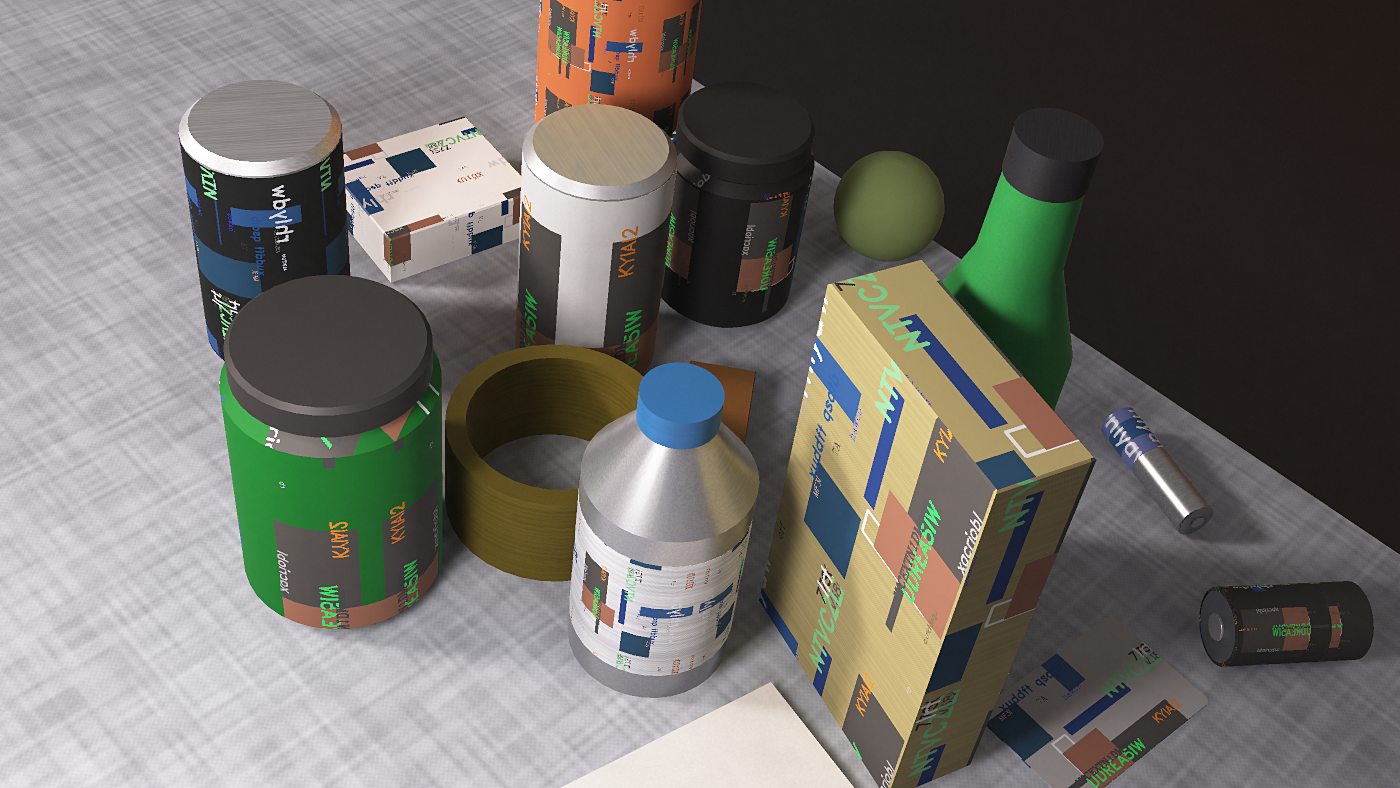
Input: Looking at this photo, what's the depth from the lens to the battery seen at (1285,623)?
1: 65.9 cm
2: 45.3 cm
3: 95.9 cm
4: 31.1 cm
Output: 1
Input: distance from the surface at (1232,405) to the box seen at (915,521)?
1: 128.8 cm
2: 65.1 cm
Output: 1
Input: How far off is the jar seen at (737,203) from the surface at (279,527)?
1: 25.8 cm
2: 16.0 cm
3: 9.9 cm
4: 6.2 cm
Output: 1
